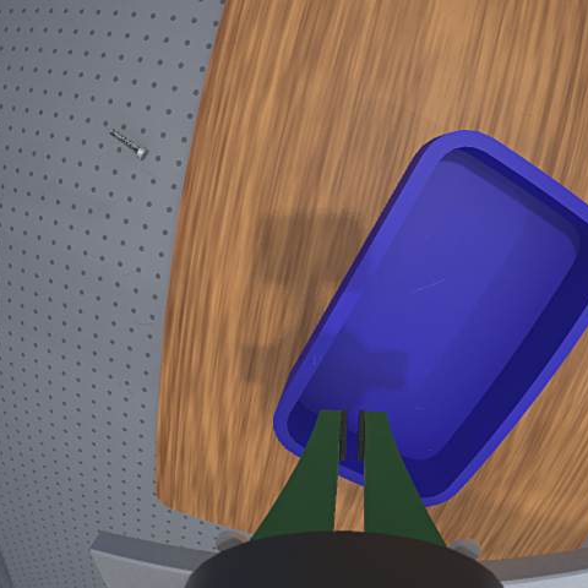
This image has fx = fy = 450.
vertical distance from gripper axis to the bolt seen at (140, 151) (gripper frame), in centimetres? Reply in plain English.
9 centimeters up in the tool frame.

I'm aiming for the bolt seen at (140, 151): left or right from here? Reply in plain English.
Should be left.

Forward gap along the tool axis between gripper tips and the bolt seen at (140, 151), in centimetres? Reply in plain English.
About 13 centimeters along the axis.

Do I correct left or right to get aligned with the tray seen at (453, 311)? Reply in plain English.
Going by the photo, right.

How far must the fingertips go to be at the spot at (456, 93), in centimetres? Reply in plain English.
Around 18 centimeters to the spot at (456, 93).

What do the fingertips have to move, sideways, up/down and forward/back, to reach the spot at (277, 86), in centimetres? Reply in plain English.
Should be 4 centimeters to the left, 12 centimeters up and 13 centimeters forward.

